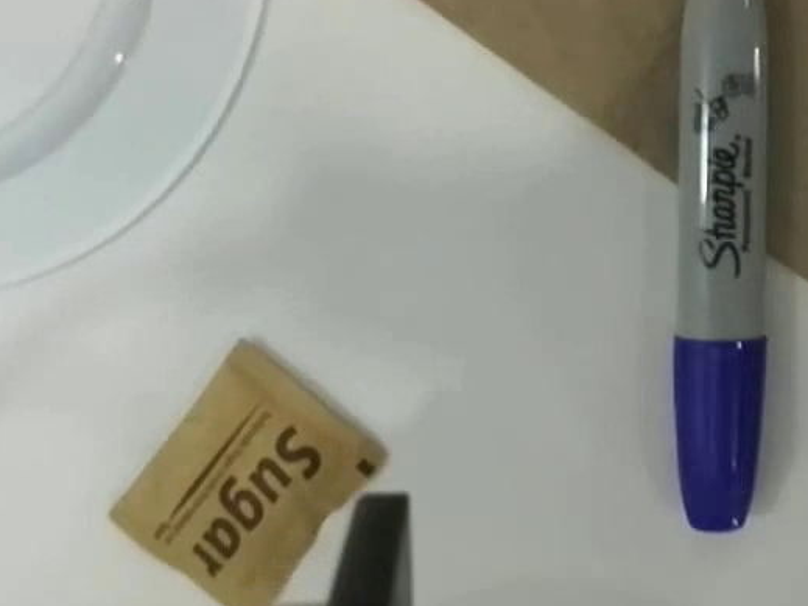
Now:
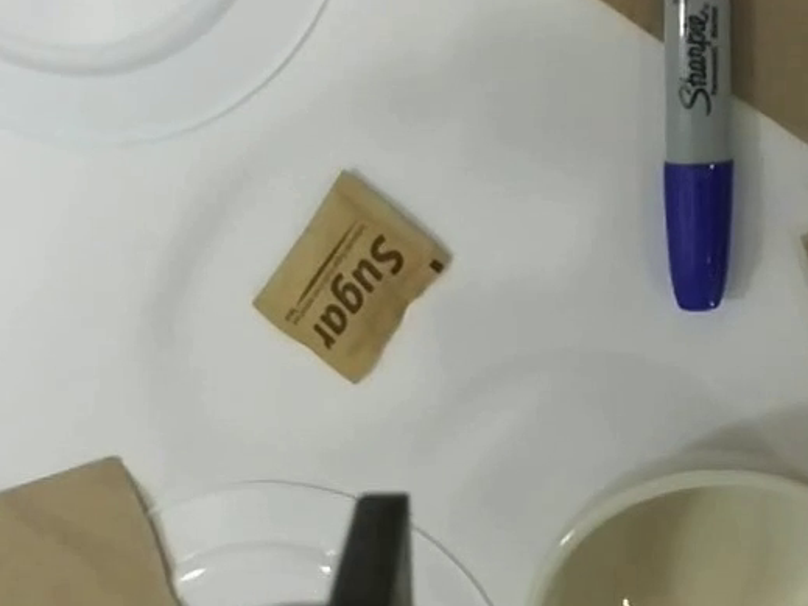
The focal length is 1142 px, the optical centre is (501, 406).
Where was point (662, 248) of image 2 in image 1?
[669, 448]
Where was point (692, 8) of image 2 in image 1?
[718, 139]
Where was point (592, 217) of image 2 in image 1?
[576, 406]
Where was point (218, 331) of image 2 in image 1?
[58, 552]
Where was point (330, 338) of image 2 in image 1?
[216, 563]
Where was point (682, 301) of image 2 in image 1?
[695, 518]
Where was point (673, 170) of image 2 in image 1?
[687, 347]
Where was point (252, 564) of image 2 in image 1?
out of view
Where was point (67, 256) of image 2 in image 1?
out of view
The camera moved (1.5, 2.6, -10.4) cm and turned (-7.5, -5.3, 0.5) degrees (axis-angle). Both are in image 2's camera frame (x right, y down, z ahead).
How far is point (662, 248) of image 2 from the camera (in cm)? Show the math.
In image 1: (669, 448)
Lens distortion: small
Without the rotation = (669, 448) rotated by (7.5, 5.3, -0.5) degrees = (779, 295)
Shift in x = 779 − 662 = 117 px
Pixels from centre = 779 − 501 = 278 px
Depth = (focal length × move right − pixels from centre × move ahead) / shift = (1142 × 1.5 − 278 × (-10.4)) / 117 = (1713 − (-2891.2)) / 117 = 4604.2 / 117 = 39.4 cm
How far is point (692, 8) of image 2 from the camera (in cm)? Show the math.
In image 1: (718, 139)
Lens distortion: small
Without the rotation = (718, 139) rotated by (7.5, 5.3, -0.5) degrees = (838, -35)
Shift in x = 838 − 692 = 146 px
Pixels from centre = 838 − 501 = 337 px
Depth = (focal length × move right − pixels from centre × move ahead) / shift = (1142 × 1.5 − 337 × (-10.4)) / 146 = (1713 − (-3504.8)) / 146 = 5217.8 / 146 = 35.7 cm
